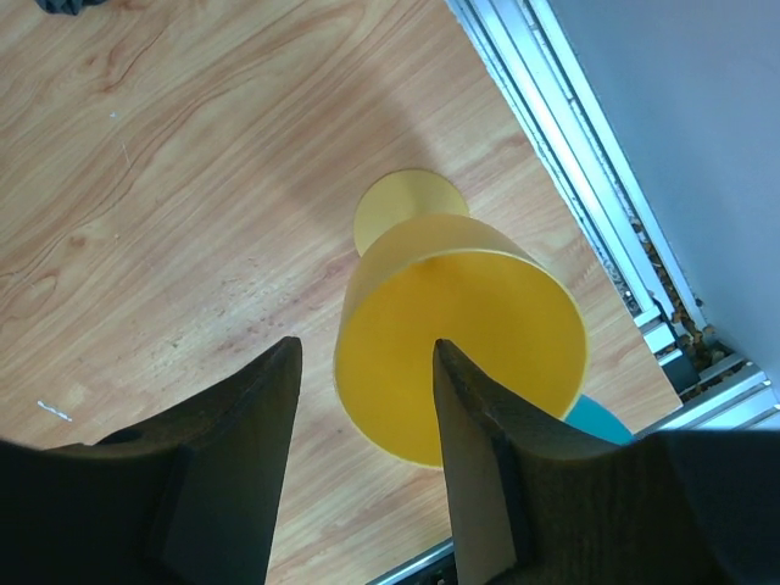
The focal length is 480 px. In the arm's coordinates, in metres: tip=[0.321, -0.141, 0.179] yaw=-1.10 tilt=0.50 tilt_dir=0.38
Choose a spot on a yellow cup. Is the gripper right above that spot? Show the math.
Yellow cup: pixel (516, 304)
Spot straight below the gripper: (362, 228)
Offset right in the image ~ 0.058 m
Offset up in the image ~ 0.002 m
Image right, in the arm's axes = (cos(yaw), sin(yaw)) = (cos(-1.10), sin(-1.10)) = (0.454, -0.891)
Image up, in the arm's axes = (-sin(yaw), cos(yaw)) = (0.891, 0.454)
Move = offset right * image right + offset up * image up = 0.058 * (0.454, -0.891) + 0.002 * (0.891, 0.454) = (0.028, -0.051) m
New position = tip + move = (0.321, -0.141) + (0.028, -0.051) = (0.349, -0.192) m
Length of the move = sqrt(0.028**2 + (-0.051)**2) = 0.058 m
Lined up (within 0.02 m)? 0.058 >= 0.02, so no
